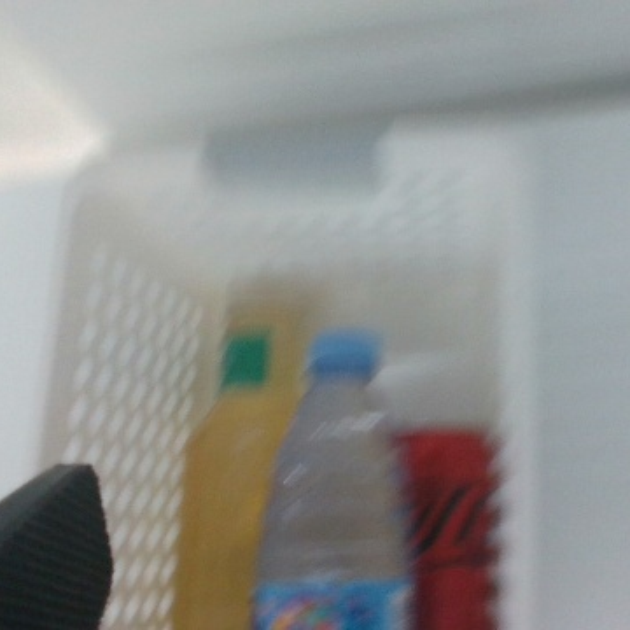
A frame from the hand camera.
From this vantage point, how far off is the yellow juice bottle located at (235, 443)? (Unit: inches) I'd say 14.6 in.
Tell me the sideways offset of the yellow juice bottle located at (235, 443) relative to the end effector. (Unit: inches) Close to 2.8 in left.
